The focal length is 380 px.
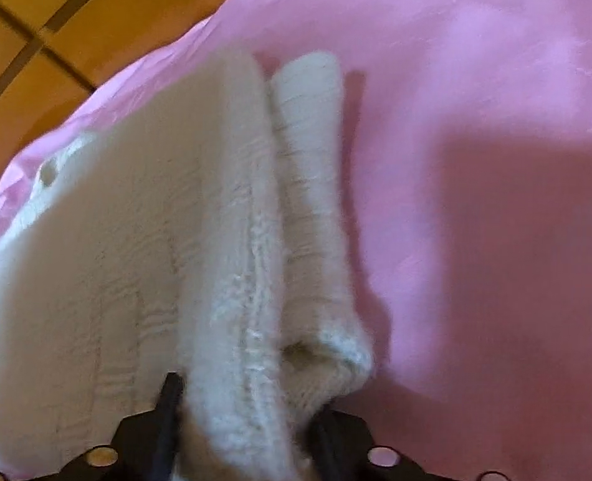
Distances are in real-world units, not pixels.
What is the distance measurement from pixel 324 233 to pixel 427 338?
0.05 metres

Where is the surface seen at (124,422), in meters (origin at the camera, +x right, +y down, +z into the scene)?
(-0.043, 0.046, 0.083)

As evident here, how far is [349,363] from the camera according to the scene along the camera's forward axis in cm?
10.4

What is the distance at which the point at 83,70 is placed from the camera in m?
0.43

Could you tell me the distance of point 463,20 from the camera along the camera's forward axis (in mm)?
185

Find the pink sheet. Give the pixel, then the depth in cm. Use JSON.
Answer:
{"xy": [523, 187], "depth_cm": 12.5}

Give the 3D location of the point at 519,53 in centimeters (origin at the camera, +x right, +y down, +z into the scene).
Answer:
(11.6, -9.8, 15.6)

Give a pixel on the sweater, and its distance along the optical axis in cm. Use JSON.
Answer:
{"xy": [131, 262], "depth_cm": 15.2}

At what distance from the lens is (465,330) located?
11.2 cm

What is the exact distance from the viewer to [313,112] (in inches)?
6.39

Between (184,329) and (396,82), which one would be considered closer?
(184,329)

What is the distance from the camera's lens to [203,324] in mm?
111

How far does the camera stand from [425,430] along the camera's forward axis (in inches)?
3.99

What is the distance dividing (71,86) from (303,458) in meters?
0.55

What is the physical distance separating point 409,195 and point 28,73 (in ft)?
1.74

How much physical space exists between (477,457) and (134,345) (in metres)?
0.12

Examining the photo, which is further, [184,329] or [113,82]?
[113,82]

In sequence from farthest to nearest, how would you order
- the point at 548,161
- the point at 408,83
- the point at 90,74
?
the point at 90,74, the point at 408,83, the point at 548,161

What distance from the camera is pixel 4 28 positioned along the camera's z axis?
0.34 metres
